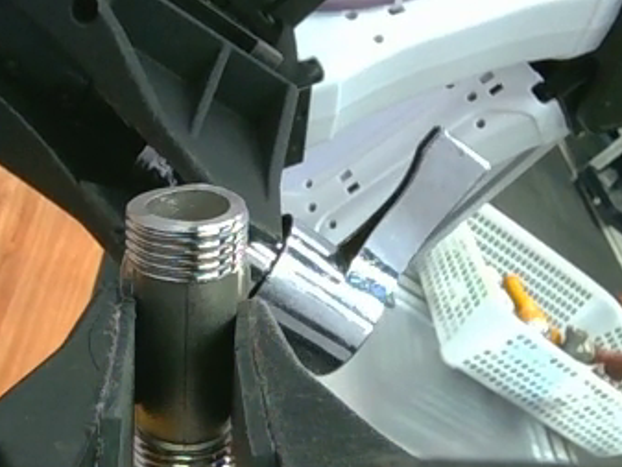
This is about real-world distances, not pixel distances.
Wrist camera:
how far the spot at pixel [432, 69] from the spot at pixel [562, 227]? 165.3 inches.
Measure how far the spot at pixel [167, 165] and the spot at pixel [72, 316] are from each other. 16.2 inches.
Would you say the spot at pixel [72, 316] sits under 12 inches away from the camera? No.
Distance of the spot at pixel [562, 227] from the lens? 173.8 inches.
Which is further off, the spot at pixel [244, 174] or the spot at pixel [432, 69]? The spot at pixel [432, 69].
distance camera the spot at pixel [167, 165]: 8.0 inches.
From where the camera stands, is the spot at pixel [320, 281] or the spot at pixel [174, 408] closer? The spot at pixel [174, 408].
